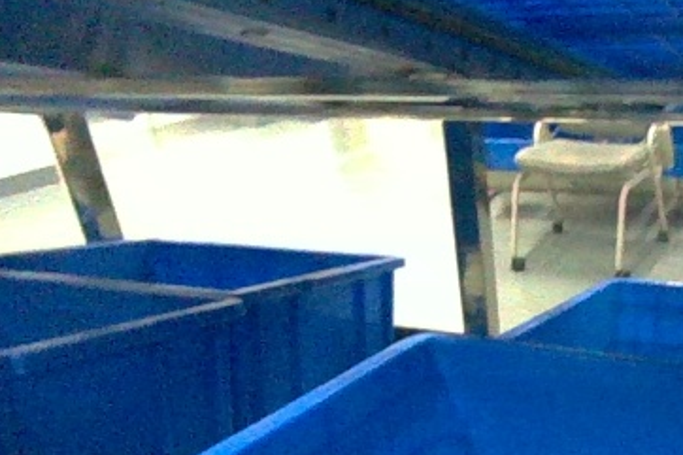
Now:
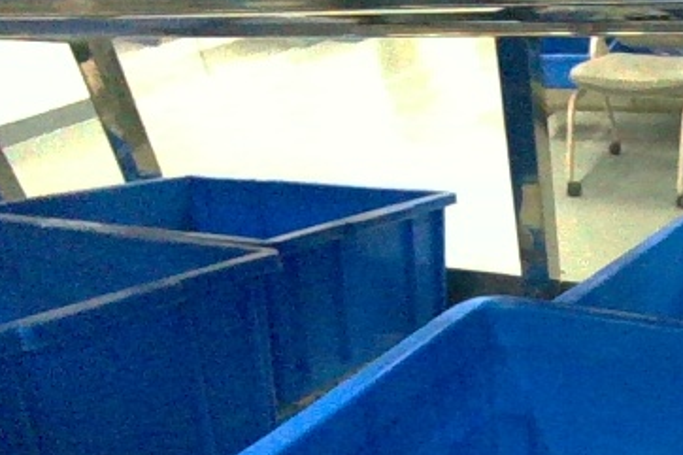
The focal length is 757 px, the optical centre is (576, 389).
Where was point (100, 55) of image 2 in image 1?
[73, 127]
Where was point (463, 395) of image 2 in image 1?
[407, 415]
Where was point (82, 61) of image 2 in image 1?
[54, 132]
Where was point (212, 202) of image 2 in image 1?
[172, 264]
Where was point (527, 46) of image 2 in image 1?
[472, 130]
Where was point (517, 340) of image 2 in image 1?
[455, 370]
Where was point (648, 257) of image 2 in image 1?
[574, 311]
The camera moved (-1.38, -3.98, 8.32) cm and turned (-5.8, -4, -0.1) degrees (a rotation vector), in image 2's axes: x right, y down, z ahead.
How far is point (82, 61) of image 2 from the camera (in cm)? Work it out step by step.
In image 1: (54, 132)
Lens distortion: small
With the camera's turn undone = (54, 132) rotated by (5.8, 4, 0.1) degrees = (110, 56)
Shift in x = 110 - 82 = 28 px
Pixels from centre = 110 - 576 = -466 px
Depth = (focal length · move right - pixels from centre · move ahead) / shift = (757 · (-1.38) - (-466) · 8.32) / 28 = (-1044.66 - (-3877.12)) / 28 = 2832.46 / 28 = 101.2 cm
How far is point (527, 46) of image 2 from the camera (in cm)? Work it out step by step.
In image 1: (472, 130)
Lens distortion: small
With the camera's turn undone = (472, 130) rotated by (5.8, 4, 0.1) degrees = (523, 43)
Shift in x = 523 - 527 = -4 px, too small to triangulate
Depth ≈ 79.4 cm
